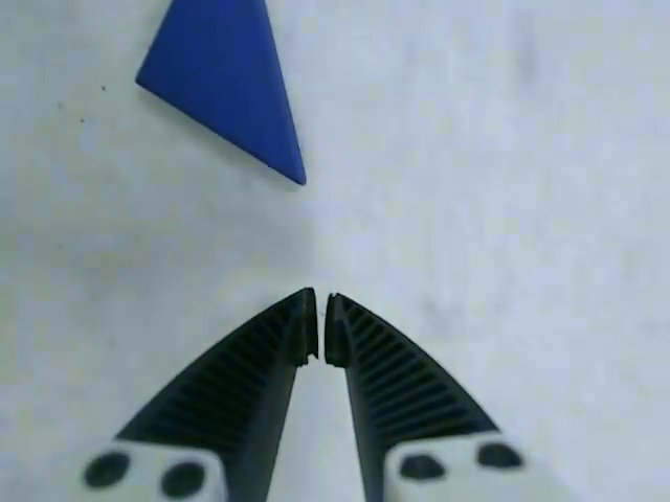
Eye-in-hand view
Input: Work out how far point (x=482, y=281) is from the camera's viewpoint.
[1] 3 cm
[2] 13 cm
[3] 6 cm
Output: 2
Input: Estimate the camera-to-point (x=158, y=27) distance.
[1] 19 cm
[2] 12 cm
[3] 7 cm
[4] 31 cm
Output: 2
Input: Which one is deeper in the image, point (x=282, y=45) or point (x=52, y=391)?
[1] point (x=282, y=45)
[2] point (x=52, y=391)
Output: 2
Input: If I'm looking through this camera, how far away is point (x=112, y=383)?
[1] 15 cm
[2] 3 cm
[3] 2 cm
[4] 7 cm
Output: 1
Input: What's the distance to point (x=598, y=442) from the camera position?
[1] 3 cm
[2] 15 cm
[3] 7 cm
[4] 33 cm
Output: 2
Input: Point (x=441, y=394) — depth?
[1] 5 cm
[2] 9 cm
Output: 2
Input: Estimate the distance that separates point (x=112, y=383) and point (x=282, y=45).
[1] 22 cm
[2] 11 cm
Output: 2
